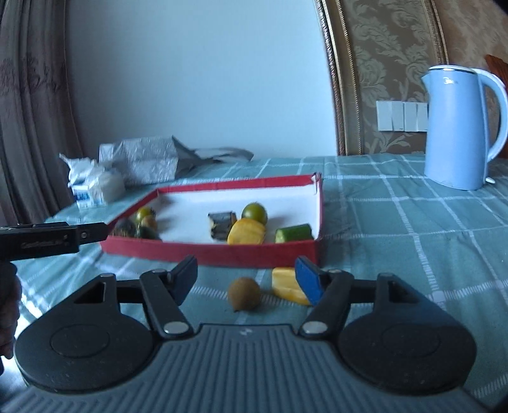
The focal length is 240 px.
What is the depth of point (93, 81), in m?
0.892
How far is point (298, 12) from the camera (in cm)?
56.0
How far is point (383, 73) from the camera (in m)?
0.522
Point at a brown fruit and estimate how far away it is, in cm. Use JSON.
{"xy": [243, 297], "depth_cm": 18.4}
